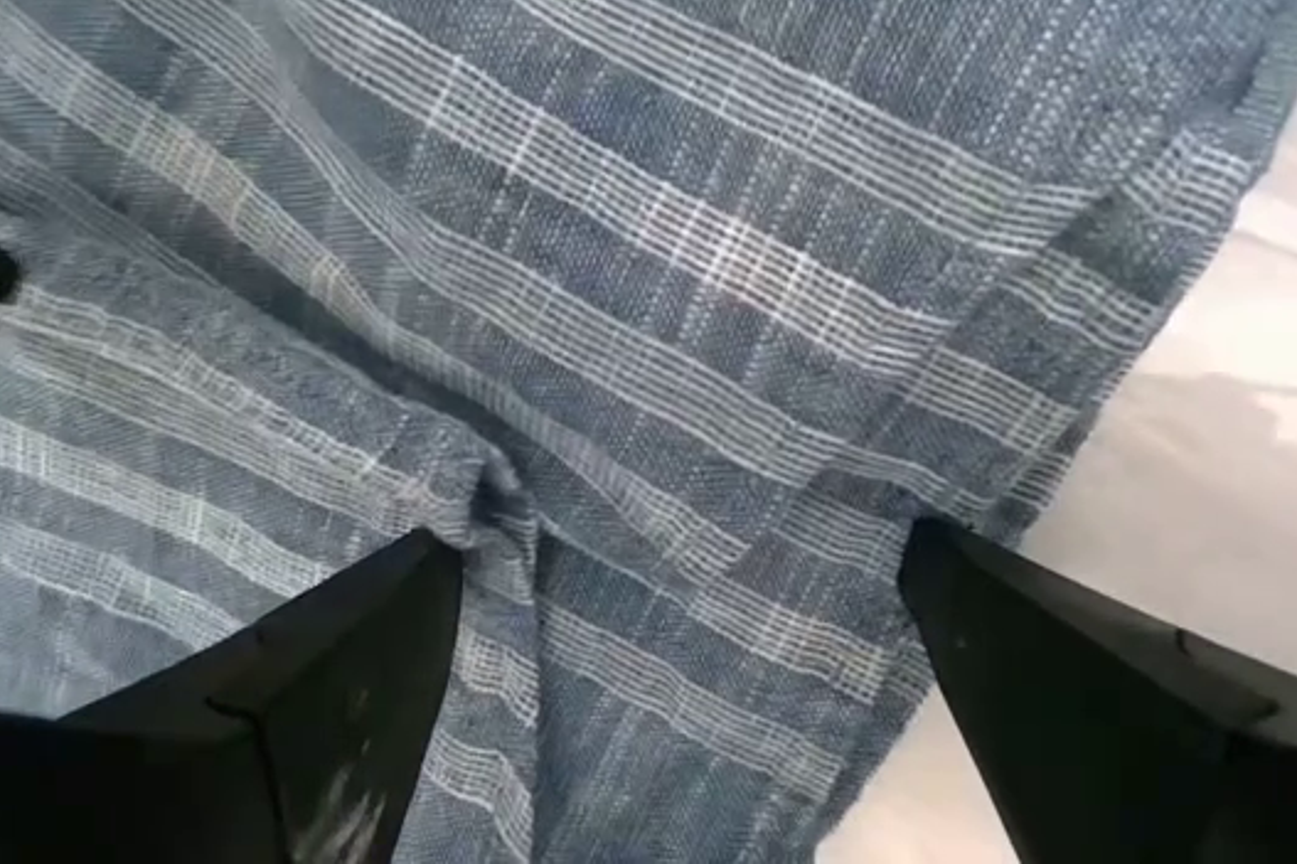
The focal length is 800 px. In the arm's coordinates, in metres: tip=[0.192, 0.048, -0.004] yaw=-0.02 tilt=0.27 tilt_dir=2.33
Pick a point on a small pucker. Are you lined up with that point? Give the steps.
Small pucker: at (490, 508)
Going straight down, the gripper lands at: (689, 560)
Offset right in the image ≈ -0.027 m
Offset up in the image ≈ 0.007 m
Image right, in the arm's axes = (cos(yaw), sin(yaw)) = (cos(-0.02), sin(-0.02)) = (1.000, -0.020)
Image up, in the arm's axes = (-sin(yaw), cos(yaw)) = (0.020, 1.000)
Move = offset right × image right + offset up × image up = -0.027 × (1.000, -0.020) + 0.007 × (0.020, 1.000) = (-0.027, 0.008) m
New position = tip + move = (0.192, 0.048) + (-0.027, 0.008) = (0.165, 0.056) m
Length of the move = √((-0.027)² + 0.008²) = 0.028 m
Lined up (within 0.02 m)? 0.028 ≥ 0.02, so no
